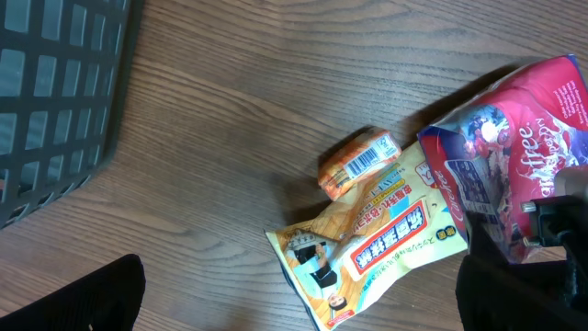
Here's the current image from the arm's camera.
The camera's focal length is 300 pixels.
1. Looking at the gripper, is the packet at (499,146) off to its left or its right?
right
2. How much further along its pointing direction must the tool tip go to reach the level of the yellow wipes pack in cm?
14.6
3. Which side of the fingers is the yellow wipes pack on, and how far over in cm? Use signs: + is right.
+8.1
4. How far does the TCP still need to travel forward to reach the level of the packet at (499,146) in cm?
13.0
